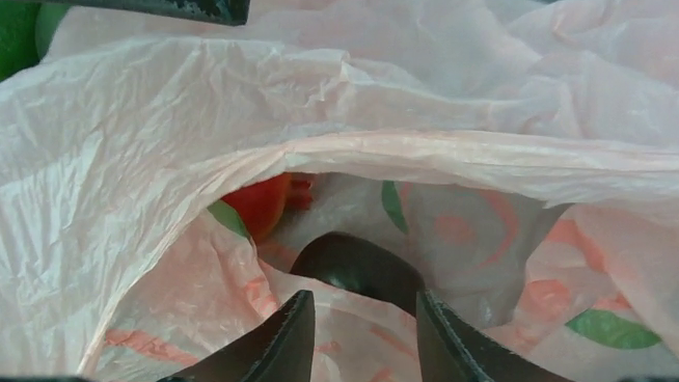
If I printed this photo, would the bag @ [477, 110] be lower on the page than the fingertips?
No.

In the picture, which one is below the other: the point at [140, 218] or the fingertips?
The fingertips.

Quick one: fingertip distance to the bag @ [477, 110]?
2.8 in.

